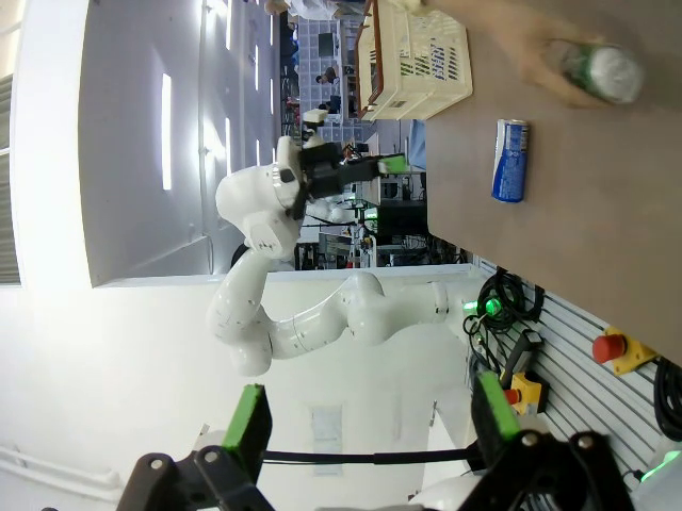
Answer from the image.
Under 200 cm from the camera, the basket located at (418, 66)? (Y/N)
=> Y
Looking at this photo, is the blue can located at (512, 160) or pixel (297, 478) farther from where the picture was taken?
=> pixel (297, 478)
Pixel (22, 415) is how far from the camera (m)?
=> ~2.054 m
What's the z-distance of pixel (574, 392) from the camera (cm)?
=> ~61.4 cm
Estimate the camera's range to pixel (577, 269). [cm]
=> ~48.3 cm
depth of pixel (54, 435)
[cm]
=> ~210.2 cm
